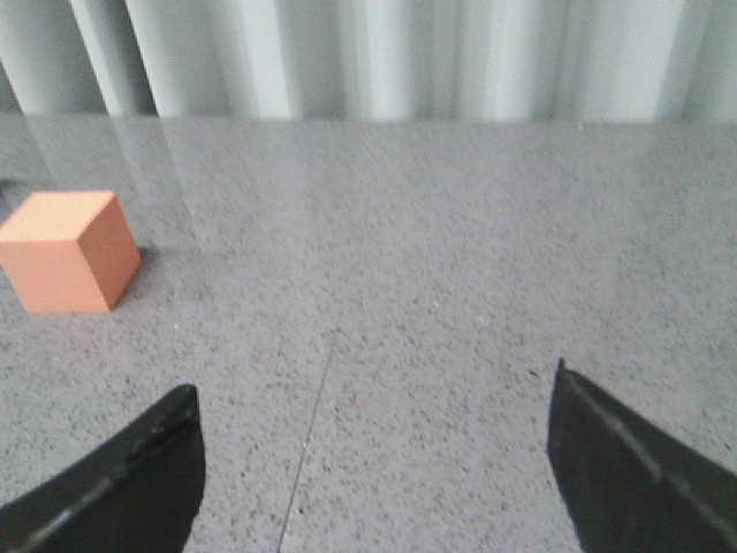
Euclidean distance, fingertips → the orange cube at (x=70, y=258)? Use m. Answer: Approximately 0.321 m
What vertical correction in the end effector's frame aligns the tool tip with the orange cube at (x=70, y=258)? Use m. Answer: 0.056 m down
